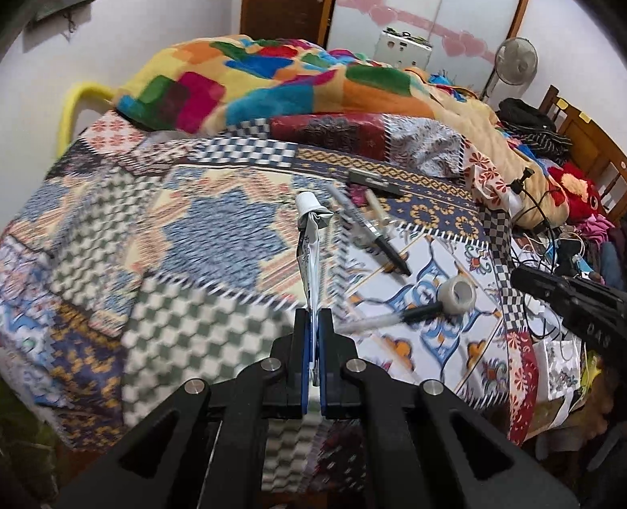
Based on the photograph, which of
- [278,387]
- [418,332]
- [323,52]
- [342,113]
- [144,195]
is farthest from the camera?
[323,52]

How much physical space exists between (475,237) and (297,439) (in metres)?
0.33

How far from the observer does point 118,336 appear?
0.554ft

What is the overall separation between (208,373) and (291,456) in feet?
0.35

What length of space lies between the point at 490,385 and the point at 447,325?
9.0 centimetres

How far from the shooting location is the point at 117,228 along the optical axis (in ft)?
0.76

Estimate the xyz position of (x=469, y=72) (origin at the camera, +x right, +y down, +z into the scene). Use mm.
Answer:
(1294, -1512, 1306)

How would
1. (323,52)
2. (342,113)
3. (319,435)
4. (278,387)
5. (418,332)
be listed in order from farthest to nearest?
1. (323,52)
2. (342,113)
3. (418,332)
4. (319,435)
5. (278,387)

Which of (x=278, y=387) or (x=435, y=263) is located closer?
(x=278, y=387)

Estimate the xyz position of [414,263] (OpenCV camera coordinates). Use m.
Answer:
(0.109, 0.010, 0.252)

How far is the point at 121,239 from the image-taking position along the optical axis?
22.5cm

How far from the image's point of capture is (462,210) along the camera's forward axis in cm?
31.6

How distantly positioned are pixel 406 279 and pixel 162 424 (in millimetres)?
240

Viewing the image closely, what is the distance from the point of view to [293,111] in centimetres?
39.6

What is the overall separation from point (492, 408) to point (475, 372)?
0.176ft

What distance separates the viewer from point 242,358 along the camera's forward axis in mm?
181

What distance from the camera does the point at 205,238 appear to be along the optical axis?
0.782ft

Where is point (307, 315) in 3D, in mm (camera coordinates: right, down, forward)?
(-3, 28, 112)

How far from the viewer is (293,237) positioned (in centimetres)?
25.2

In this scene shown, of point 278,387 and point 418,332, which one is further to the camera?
point 418,332

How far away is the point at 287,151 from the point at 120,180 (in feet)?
0.84

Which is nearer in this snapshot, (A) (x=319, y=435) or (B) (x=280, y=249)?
(A) (x=319, y=435)

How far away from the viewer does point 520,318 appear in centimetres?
31.1
